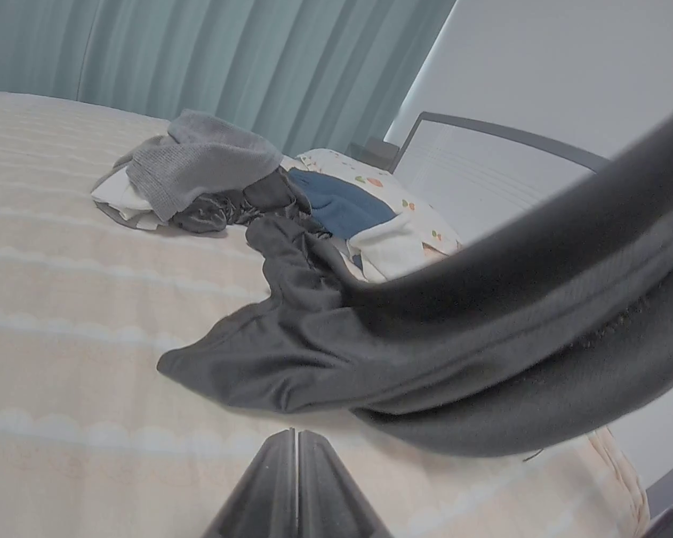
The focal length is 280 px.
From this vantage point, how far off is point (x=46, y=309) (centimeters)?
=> 13.5
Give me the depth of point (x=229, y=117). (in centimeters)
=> 128.9
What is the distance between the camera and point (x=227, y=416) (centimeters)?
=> 15.4
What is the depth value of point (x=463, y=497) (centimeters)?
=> 17.1
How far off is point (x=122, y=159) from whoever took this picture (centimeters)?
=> 33.0
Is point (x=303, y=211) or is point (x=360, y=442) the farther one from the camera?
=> point (x=303, y=211)
